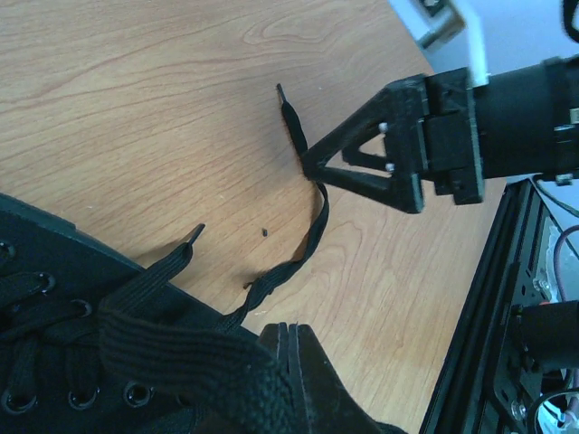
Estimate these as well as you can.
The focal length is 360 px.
> I need to know which is nearer the camera, the point at (x=109, y=180) or the point at (x=355, y=267).
point at (x=109, y=180)
